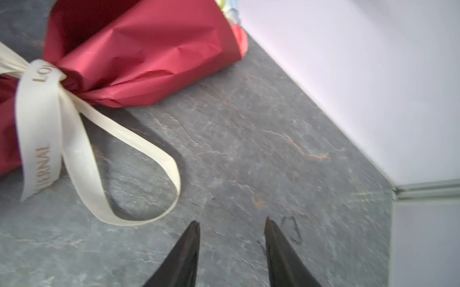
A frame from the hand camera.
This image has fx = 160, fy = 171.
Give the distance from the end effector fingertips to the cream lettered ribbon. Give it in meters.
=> The gap is 0.183 m.
